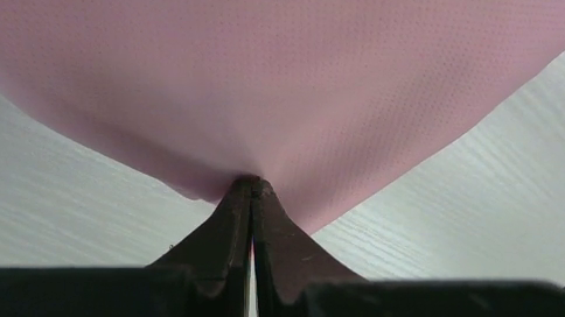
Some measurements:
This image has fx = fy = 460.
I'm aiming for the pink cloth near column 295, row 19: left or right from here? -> right
